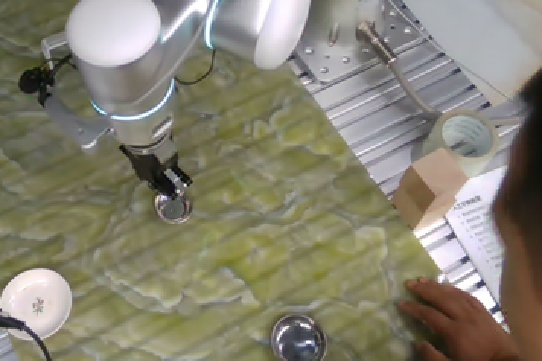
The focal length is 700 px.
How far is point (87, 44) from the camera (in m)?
0.664
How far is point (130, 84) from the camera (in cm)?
72.5
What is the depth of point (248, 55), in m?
0.746
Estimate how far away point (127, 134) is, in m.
0.826
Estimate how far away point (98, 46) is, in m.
0.662
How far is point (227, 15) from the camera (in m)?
0.730
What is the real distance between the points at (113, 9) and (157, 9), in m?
0.049
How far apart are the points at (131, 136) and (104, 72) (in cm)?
14.4
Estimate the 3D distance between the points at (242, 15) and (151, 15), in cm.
10.4
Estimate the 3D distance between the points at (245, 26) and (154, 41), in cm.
9.9
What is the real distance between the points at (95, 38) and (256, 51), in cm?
17.6
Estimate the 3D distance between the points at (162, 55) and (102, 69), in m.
0.067
